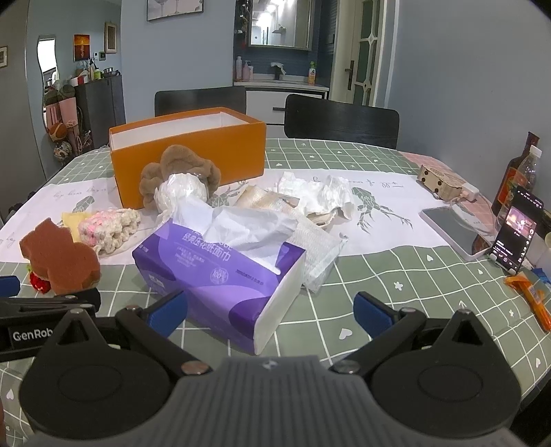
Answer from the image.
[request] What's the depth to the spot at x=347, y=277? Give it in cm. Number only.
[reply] 31
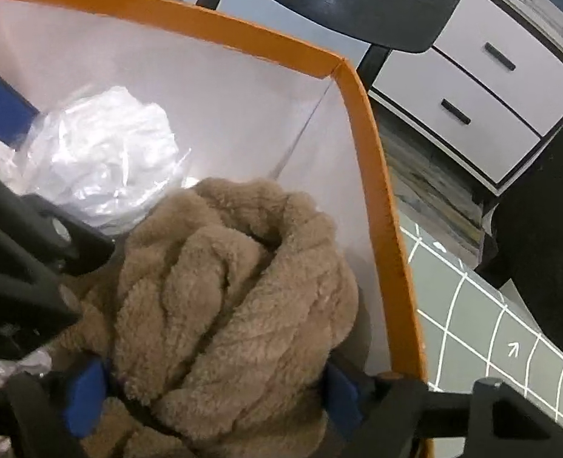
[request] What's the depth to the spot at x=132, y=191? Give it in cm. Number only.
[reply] 14
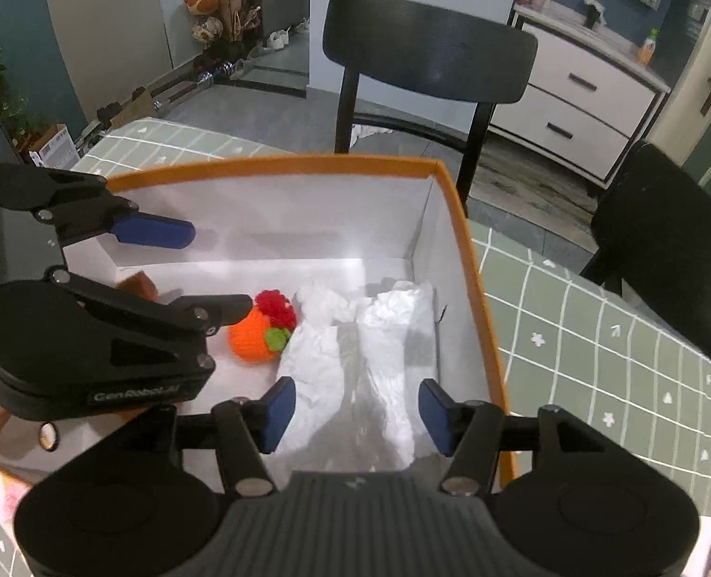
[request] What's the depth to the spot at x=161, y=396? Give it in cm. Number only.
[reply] 11
